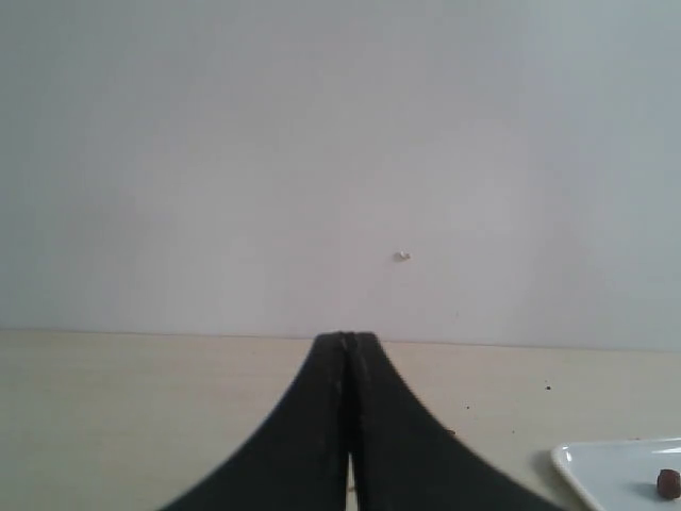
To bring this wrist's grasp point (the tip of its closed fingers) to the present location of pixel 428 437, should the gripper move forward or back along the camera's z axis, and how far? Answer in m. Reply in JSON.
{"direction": "back", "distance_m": 0.045}

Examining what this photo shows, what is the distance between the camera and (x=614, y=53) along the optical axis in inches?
24.58

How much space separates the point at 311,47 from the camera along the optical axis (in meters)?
0.59

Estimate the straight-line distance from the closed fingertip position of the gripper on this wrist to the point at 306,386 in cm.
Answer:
3.0

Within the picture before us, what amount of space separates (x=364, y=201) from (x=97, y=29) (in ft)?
1.16

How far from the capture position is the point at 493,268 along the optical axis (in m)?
0.70

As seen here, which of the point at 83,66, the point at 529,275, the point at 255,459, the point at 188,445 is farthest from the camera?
the point at 529,275

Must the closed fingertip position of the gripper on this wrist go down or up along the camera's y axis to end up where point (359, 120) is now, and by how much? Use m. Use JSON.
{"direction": "up", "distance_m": 0.164}

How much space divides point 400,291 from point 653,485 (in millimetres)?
335

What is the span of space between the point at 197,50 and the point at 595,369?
24.65 inches

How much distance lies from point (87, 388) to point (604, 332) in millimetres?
662

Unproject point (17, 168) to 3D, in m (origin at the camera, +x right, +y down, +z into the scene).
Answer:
(-0.371, -0.073, 0.611)

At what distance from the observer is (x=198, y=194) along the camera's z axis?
2.086 feet

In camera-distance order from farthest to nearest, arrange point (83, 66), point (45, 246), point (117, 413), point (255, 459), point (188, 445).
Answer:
1. point (45, 246)
2. point (83, 66)
3. point (117, 413)
4. point (188, 445)
5. point (255, 459)

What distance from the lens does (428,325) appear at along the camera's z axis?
714mm

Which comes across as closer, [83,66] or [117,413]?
[117,413]

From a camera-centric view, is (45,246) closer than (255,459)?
No

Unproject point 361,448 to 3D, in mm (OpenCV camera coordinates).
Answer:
(3, 33, 79)

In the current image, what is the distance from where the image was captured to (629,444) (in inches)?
20.48

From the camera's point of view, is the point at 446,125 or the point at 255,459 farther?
the point at 446,125

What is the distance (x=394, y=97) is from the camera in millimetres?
619

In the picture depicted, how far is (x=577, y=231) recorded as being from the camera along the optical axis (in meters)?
0.69

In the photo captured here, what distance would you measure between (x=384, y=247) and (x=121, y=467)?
1.242ft

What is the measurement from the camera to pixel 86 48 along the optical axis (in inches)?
22.77

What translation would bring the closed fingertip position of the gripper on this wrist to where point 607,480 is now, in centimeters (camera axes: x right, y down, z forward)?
(23.8, 19.1, 35.3)

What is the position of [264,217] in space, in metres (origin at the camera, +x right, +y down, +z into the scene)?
(-0.093, -0.017, 0.651)

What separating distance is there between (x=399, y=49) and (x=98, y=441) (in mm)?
505
